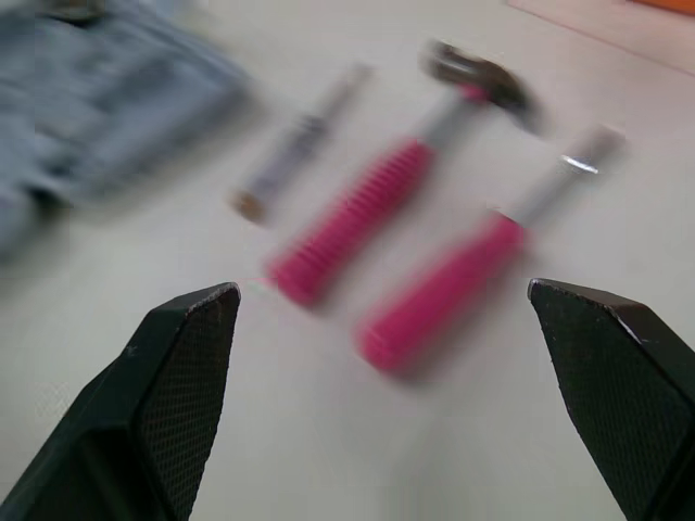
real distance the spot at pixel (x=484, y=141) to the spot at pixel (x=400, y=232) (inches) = 3
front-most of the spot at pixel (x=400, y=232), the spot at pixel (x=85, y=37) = spot at pixel (x=400, y=232)
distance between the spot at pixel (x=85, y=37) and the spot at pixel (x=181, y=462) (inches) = 13
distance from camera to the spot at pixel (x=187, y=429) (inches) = 3
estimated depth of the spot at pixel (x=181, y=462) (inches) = 3
